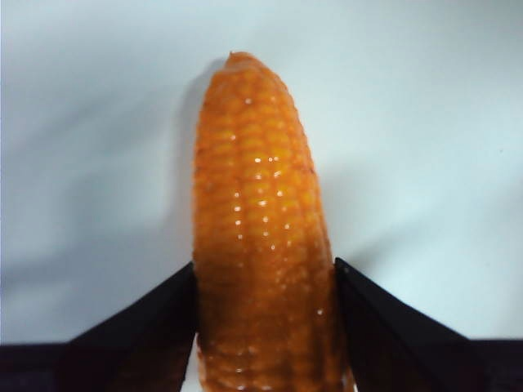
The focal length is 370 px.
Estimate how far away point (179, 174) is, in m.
0.161
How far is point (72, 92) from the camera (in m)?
0.156
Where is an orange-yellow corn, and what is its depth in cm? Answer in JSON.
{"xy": [258, 212], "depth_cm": 10.7}
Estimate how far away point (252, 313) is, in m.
0.103
